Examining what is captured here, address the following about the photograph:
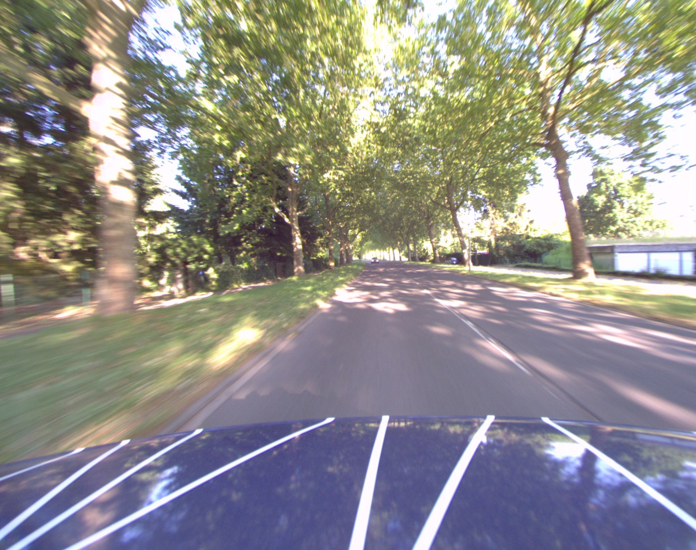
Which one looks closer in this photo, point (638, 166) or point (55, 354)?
point (55, 354)

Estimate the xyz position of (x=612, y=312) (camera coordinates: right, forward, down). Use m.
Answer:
(6.57, 6.98, 0.93)

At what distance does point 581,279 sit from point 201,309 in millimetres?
13987

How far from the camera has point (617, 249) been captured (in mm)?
22991

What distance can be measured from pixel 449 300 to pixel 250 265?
2061 cm

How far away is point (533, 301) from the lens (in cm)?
921

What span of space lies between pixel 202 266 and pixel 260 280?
10.3 m

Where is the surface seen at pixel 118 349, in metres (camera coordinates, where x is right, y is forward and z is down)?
(-3.72, 5.73, 1.21)

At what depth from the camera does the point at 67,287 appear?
1550cm

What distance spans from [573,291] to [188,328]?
37.6 ft

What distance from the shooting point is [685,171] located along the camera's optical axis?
755cm

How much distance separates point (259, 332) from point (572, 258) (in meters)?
12.6

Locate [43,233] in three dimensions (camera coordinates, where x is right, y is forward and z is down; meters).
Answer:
(-11.88, 13.88, -1.69)

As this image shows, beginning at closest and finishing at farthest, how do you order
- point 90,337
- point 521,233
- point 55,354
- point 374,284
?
point 55,354 → point 90,337 → point 374,284 → point 521,233

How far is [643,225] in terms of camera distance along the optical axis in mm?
39481

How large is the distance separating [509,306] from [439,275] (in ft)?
44.9

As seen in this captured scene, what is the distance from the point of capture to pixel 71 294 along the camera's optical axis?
50.4 feet

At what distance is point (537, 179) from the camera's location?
23.6m

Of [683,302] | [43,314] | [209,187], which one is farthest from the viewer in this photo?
[209,187]

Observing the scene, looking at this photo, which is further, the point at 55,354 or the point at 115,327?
the point at 115,327

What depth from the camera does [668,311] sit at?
6281 millimetres

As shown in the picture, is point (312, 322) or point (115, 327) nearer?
point (115, 327)

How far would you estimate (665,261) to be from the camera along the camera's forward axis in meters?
22.7
